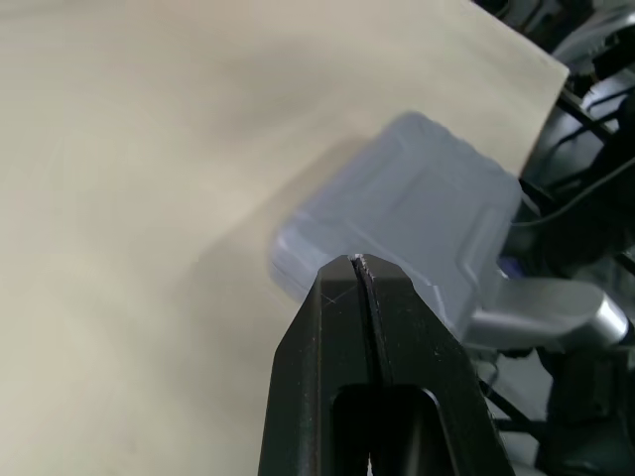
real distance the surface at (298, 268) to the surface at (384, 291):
15.1 centimeters
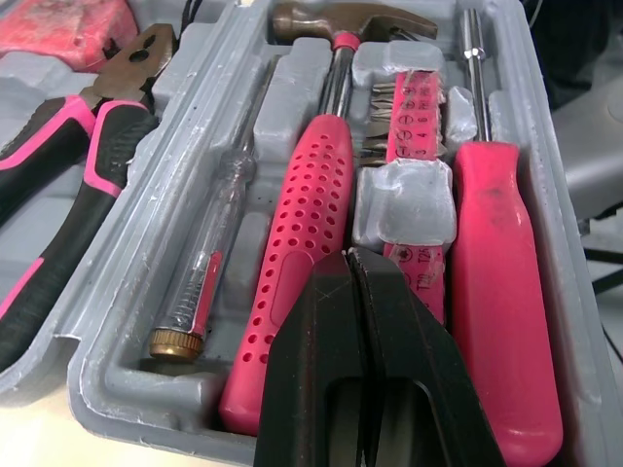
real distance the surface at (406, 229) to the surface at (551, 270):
3.9 centimeters
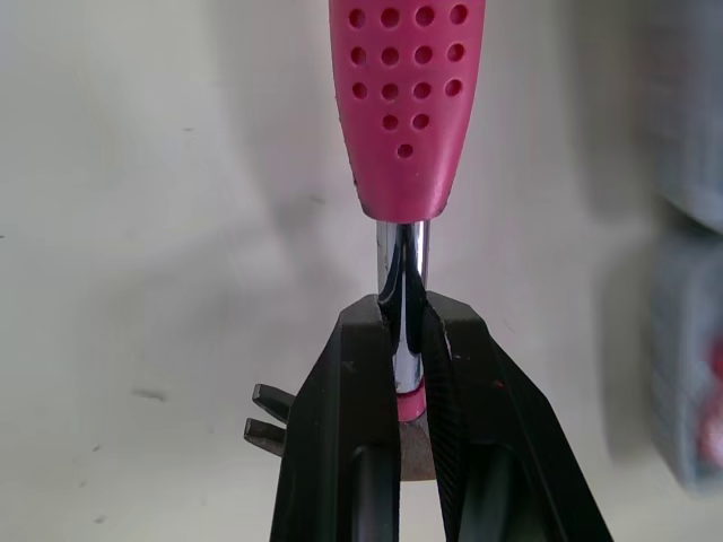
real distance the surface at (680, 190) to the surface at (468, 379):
8.9 centimeters
